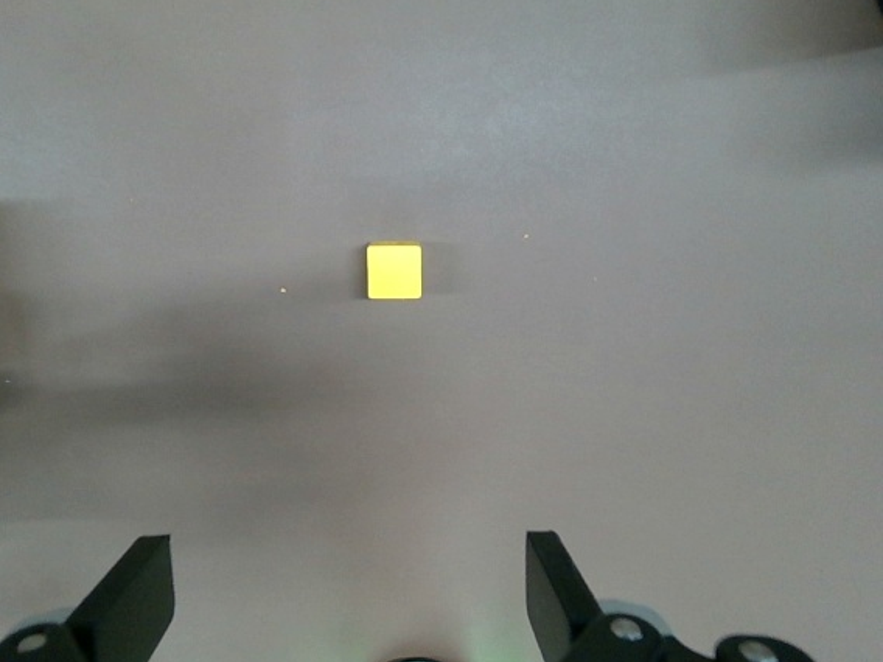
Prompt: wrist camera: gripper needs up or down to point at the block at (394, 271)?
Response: up

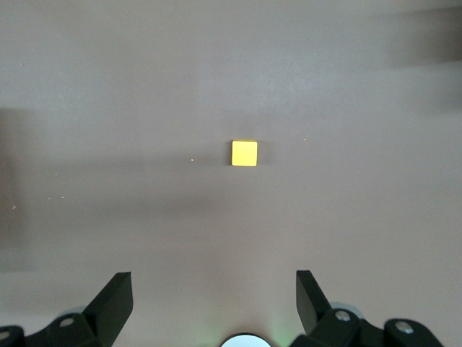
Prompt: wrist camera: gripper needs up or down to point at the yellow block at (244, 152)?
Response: up

